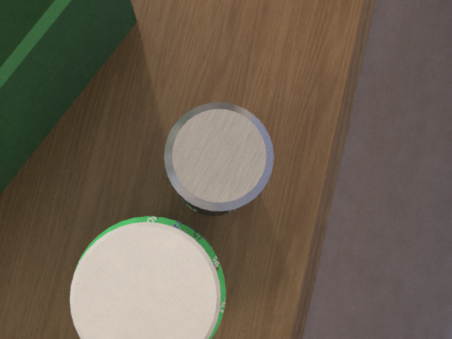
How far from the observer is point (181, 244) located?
0.302m

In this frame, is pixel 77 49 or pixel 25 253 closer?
pixel 77 49

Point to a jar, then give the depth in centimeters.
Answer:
[147,283], 30.0 centimeters

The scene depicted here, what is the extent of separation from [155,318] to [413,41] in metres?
0.847

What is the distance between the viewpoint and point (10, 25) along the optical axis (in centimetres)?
44.2

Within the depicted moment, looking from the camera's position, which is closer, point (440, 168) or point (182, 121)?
point (182, 121)

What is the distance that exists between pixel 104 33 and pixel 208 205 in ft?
0.512

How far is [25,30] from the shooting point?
44.2 centimetres

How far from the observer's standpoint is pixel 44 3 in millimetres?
444

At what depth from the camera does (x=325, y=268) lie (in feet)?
4.242

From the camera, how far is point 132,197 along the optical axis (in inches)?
17.22

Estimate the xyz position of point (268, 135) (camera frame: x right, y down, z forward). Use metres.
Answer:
(0.020, -0.016, 0.312)

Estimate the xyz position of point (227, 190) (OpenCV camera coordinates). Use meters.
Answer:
(0.001, 0.010, 0.306)

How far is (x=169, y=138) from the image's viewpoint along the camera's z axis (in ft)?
1.018

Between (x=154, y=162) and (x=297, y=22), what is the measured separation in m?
0.141

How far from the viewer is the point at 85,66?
415mm

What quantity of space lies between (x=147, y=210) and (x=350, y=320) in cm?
65.6

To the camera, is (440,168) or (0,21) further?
(440,168)
